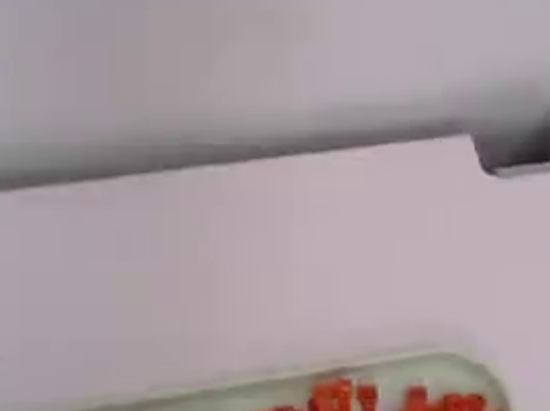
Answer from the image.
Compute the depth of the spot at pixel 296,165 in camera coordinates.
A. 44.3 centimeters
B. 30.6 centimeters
A.
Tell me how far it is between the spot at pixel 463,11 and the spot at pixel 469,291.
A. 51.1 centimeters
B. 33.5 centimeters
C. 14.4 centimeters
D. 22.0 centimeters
C.
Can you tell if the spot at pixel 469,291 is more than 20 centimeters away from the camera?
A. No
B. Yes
B.
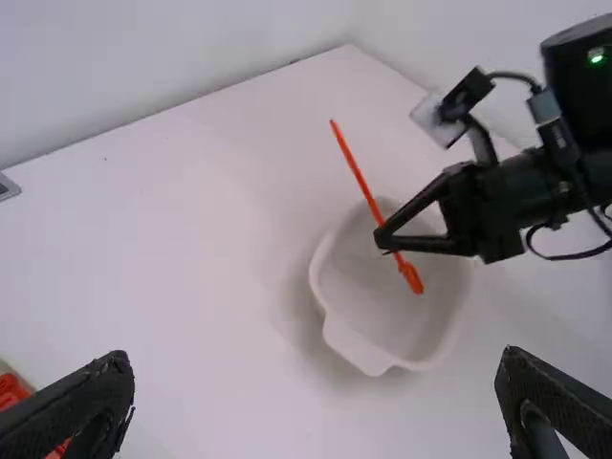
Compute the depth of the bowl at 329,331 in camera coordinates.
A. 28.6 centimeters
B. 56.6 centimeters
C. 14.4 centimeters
A.
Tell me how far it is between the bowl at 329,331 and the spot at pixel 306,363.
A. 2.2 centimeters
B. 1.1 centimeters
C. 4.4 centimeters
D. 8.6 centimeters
C.
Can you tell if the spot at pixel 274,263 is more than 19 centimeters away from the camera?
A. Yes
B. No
A.
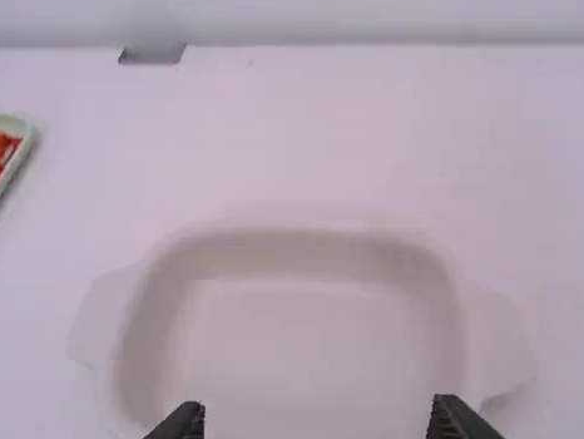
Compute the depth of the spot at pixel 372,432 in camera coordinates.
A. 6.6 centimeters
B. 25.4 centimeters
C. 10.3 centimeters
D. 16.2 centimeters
B.
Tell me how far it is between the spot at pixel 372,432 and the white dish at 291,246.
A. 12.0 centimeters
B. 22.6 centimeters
A.
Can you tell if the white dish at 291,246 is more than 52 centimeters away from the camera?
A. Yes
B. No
B.
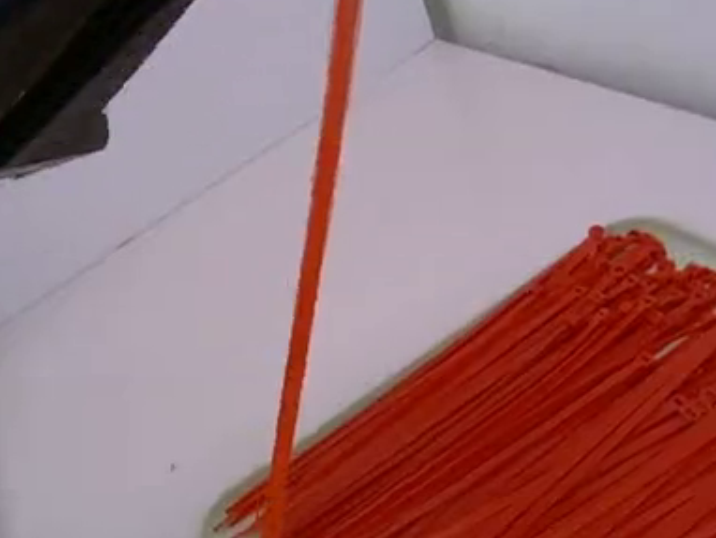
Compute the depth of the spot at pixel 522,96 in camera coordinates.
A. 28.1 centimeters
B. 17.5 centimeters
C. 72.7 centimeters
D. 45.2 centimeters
C.
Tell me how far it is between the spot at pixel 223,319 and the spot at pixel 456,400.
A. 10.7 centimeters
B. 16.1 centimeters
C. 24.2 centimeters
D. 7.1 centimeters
C.
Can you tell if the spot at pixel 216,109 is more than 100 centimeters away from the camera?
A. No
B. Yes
A.
